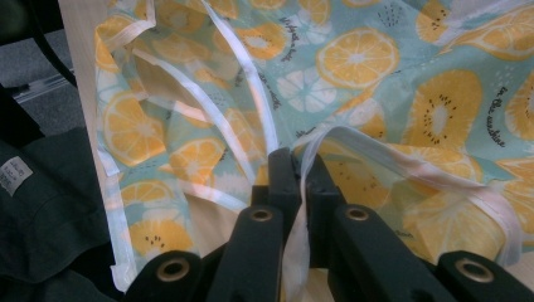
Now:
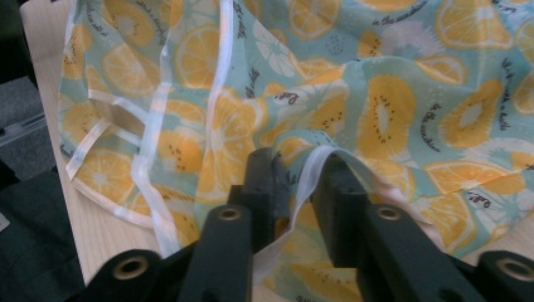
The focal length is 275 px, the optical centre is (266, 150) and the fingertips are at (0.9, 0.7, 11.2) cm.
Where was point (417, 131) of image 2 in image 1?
[482, 124]
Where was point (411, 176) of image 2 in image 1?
[474, 163]
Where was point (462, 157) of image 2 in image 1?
[530, 155]
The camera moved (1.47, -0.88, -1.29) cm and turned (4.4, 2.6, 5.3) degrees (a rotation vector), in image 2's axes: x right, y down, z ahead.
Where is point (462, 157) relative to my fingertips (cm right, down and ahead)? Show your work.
Same point in image 1: (530, 155)
Lens distortion: small
Corrected for the turn = (530, 155) rotated by (-4.4, -2.6, -5.3) degrees = (508, 153)
Parallax in x = 508 − 462 = 46 px
Pixels from centre = 508 − 266 = 242 px
Depth = (focal length × move right − pixels from centre × move ahead) ÷ parallax = (275 × 1.47 − 242 × (-1.29)) ÷ 46 = (404.25 − (-312.18)) ÷ 46 = 716.43 ÷ 46 = 15.6 cm
Right of the camera ≈ 11.3 cm
Down from the camera ≈ 0.4 cm
Offset = (right, down, depth) − fingertips = (11.3, 0.4, 15.6) − (0.9, 0.7, 11.2) = (10.4, -0.3, 4.4) cm
Between the fingers? no
